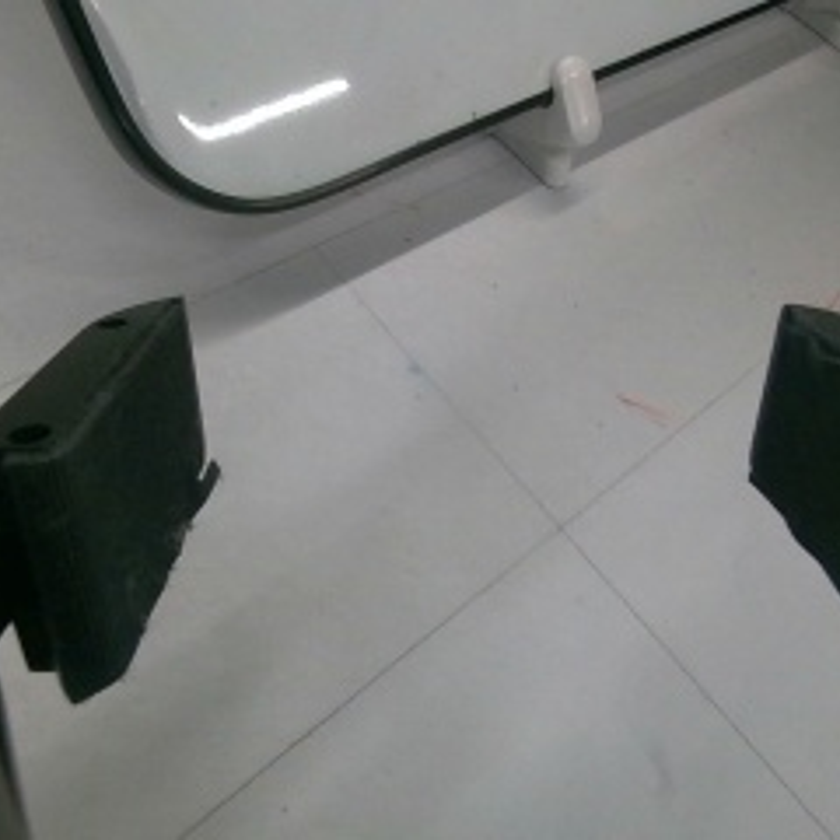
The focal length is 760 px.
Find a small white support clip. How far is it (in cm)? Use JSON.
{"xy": [551, 131], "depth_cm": 20.9}
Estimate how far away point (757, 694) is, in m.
0.158
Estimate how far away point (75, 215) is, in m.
0.182
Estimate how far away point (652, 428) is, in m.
0.187
